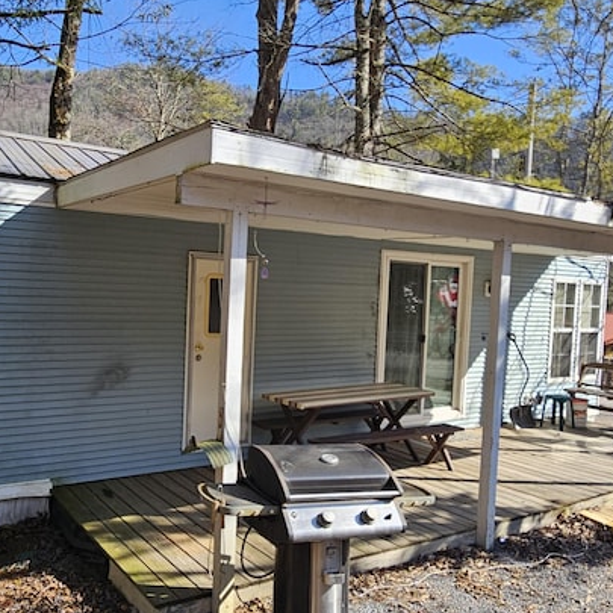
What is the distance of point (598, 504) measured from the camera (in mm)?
5269

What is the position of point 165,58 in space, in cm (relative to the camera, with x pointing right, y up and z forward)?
(-166, 290, 745)

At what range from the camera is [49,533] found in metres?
4.53

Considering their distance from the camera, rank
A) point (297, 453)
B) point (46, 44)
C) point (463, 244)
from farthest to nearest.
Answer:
1. point (463, 244)
2. point (46, 44)
3. point (297, 453)

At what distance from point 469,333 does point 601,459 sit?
1.98 m

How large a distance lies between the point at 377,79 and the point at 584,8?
104 inches

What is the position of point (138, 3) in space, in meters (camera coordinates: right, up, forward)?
(-1.49, 2.67, 5.63)

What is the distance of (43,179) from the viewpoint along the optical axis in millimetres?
4579

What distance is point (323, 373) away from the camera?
247 inches

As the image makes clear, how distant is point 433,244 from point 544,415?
10.4 ft

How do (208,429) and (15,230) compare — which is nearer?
(15,230)

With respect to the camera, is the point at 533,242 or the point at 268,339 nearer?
the point at 533,242

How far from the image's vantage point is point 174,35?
721 cm

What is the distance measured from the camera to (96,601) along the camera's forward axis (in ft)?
11.5

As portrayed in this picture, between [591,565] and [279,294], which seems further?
[279,294]

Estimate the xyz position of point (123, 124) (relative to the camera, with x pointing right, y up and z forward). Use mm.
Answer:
(-4716, 4652, 16186)

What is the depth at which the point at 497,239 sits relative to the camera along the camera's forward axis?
14.2 feet

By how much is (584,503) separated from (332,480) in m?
3.44

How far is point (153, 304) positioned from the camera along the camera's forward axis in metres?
5.19

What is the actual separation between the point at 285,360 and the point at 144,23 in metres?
3.72

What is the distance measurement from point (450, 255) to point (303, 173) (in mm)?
4738

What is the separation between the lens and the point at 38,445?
4688mm

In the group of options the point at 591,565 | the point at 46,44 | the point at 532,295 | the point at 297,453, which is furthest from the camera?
the point at 532,295
